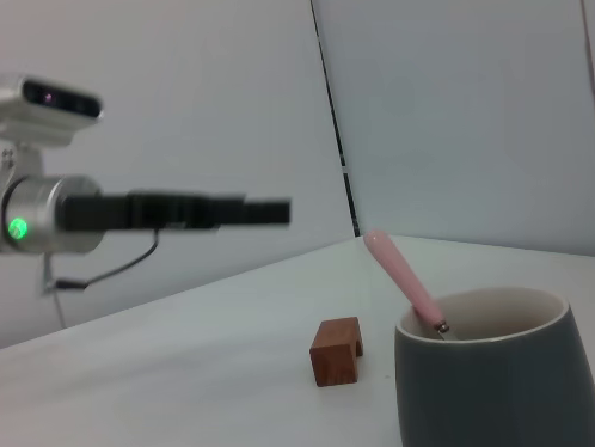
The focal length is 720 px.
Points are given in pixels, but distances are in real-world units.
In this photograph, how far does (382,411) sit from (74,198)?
0.248 m

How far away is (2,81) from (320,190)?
0.563 m

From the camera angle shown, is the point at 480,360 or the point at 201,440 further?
the point at 201,440

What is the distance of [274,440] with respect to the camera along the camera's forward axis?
451mm

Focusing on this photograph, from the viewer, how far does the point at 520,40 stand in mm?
715

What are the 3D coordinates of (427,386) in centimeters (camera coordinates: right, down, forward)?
(5.7, 7.2, 32.0)

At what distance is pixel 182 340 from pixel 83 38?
396 millimetres

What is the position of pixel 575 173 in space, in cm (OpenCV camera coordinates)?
(26.9, -4.8, 70.5)

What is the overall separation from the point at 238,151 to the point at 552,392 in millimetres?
689

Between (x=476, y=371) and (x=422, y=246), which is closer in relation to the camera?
(x=476, y=371)

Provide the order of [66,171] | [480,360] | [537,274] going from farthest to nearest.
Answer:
[66,171] > [537,274] > [480,360]

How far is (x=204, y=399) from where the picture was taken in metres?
0.540

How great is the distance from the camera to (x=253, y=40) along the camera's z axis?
3.097ft

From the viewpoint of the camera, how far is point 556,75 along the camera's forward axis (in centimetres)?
69.2

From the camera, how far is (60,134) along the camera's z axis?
528 mm

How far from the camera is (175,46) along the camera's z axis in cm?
90.7

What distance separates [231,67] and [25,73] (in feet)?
0.808

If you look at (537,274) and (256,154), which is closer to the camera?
(537,274)

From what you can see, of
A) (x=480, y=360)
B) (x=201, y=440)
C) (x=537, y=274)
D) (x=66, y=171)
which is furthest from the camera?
(x=66, y=171)

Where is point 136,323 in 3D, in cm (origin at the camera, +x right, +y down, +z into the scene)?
(-17.8, 11.1, 80.6)

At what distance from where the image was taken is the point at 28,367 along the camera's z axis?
720mm

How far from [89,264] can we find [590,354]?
1.982ft

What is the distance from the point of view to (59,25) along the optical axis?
0.856 m
